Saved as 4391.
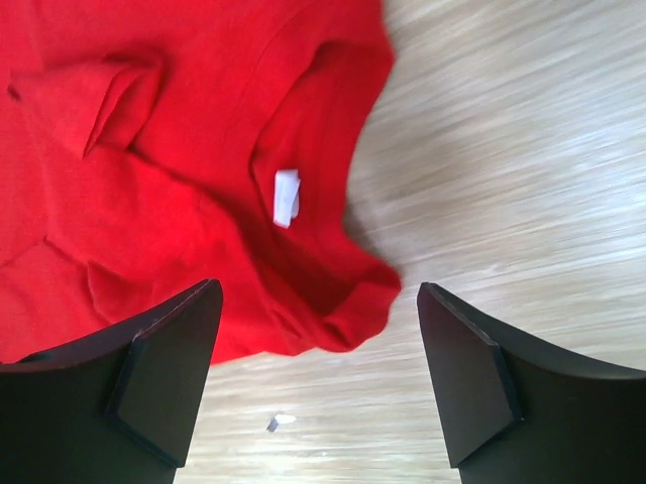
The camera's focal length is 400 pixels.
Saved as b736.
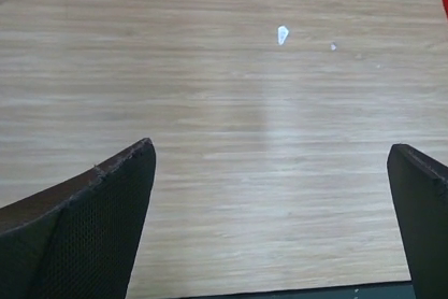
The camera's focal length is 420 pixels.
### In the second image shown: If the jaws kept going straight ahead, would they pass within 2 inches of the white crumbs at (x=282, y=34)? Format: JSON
{"estimate": false}

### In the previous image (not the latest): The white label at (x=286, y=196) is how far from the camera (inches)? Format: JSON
{"estimate_in": 8.1}

